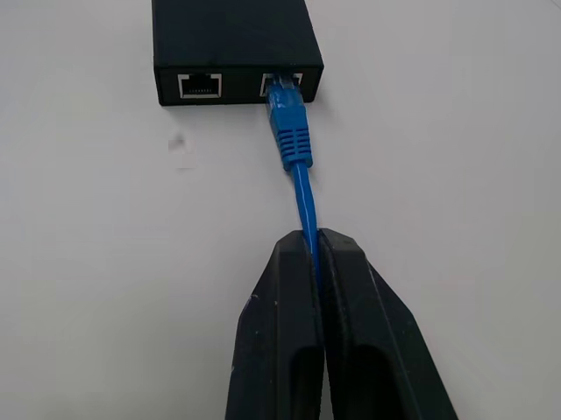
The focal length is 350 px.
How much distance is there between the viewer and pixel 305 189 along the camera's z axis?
0.110 meters

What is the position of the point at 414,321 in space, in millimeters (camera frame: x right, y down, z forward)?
(27, 21, 66)

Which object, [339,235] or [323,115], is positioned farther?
[323,115]

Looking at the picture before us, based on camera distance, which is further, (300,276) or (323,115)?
(323,115)

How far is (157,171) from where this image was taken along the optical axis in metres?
0.112

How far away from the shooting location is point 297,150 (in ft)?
0.372

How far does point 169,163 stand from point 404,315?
8.6 cm

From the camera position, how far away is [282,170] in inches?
4.81

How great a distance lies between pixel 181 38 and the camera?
0.376 feet

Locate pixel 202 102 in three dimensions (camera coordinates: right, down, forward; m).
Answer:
(-0.027, -0.040, 0.126)

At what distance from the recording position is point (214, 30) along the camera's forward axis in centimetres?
11.9

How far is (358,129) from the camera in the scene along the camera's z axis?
13.5 centimetres

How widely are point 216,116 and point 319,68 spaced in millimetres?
41

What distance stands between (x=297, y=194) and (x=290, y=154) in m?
0.014

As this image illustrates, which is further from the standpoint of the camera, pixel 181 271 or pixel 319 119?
pixel 319 119

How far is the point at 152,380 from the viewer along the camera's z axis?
0.087 metres

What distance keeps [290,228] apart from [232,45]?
66 mm
